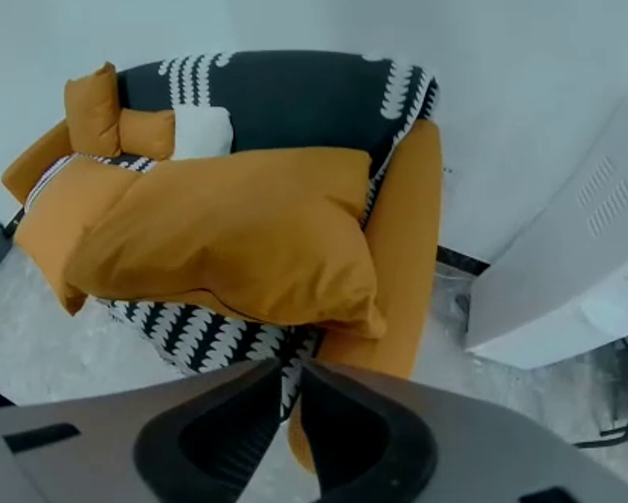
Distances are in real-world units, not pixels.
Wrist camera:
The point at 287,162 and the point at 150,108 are 72.6 centimeters apart.
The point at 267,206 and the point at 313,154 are 17.4 centimeters apart.
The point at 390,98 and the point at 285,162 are 29.3 centimeters apart.
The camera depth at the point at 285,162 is 35.5 centimeters.
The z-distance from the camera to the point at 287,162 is 35.4 centimeters.
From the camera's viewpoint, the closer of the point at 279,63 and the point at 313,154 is the point at 313,154.
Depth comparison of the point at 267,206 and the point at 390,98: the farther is the point at 390,98.
